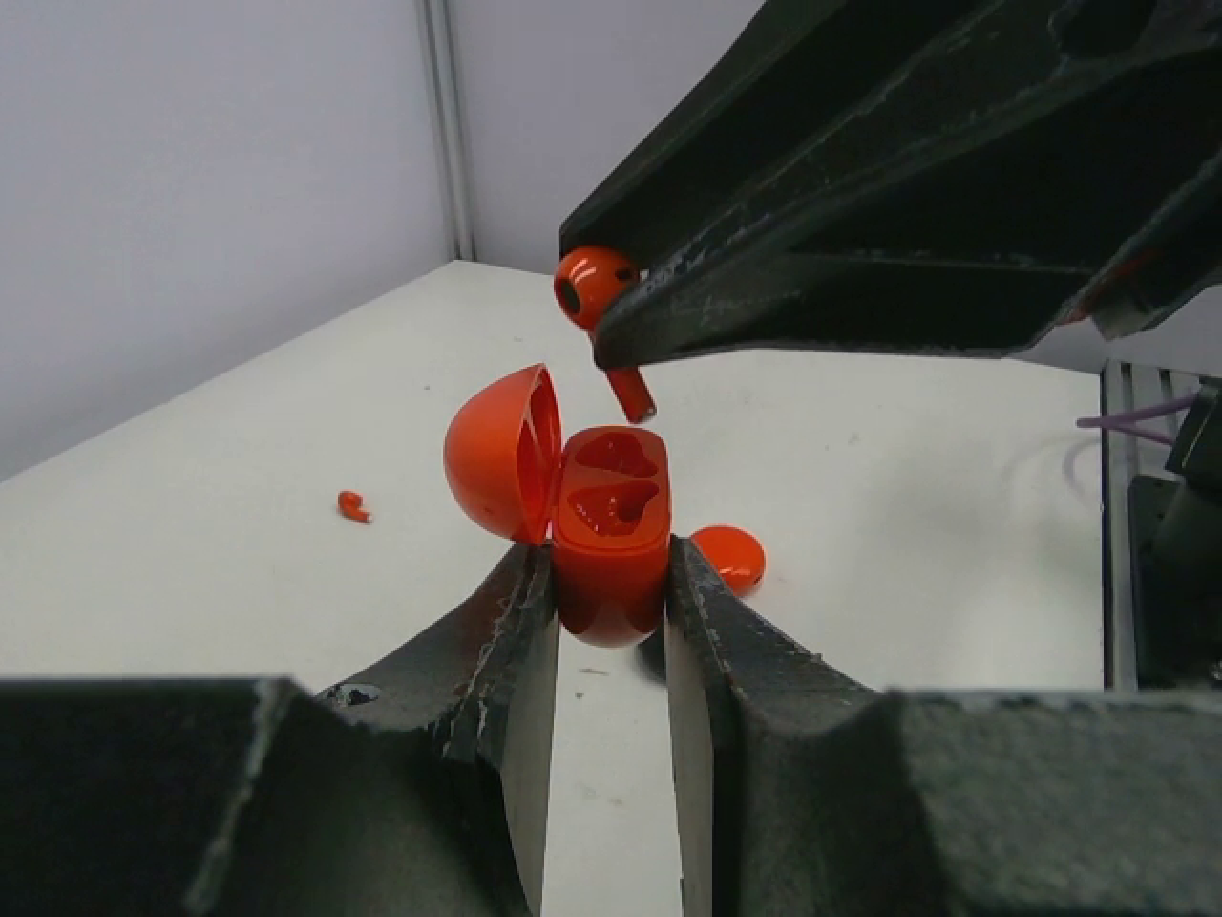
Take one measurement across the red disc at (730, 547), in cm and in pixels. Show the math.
Physical size ≈ 4.3 cm
Edge pixels: (713, 525), (757, 581)
Size in the image = sqrt((757 - 713)^2 + (581 - 525)^2) = 71 px
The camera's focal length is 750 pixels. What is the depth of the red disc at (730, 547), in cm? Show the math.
Distance = focal length * physical size / size in the image = 750 * 4.3 / 71 = 45.4 cm
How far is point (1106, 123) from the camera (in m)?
0.097
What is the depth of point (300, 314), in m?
0.767
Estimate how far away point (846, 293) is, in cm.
12.2
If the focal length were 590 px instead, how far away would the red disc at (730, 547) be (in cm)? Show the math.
Distance = focal length * physical size / size in the image = 590 * 4.3 / 71 = 35.7 cm
